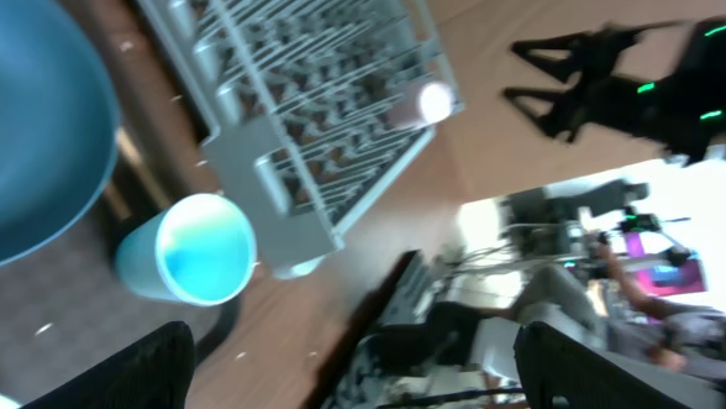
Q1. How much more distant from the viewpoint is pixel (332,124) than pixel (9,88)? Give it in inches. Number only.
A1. 10.8

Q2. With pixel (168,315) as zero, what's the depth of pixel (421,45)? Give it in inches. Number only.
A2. 15.8

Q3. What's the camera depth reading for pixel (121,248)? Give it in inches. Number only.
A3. 11.7

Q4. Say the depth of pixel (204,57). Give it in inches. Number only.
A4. 13.5

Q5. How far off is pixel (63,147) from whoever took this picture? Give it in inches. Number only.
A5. 10.8

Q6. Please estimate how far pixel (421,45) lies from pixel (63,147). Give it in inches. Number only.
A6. 23.9

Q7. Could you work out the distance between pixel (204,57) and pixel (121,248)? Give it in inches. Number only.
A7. 6.8

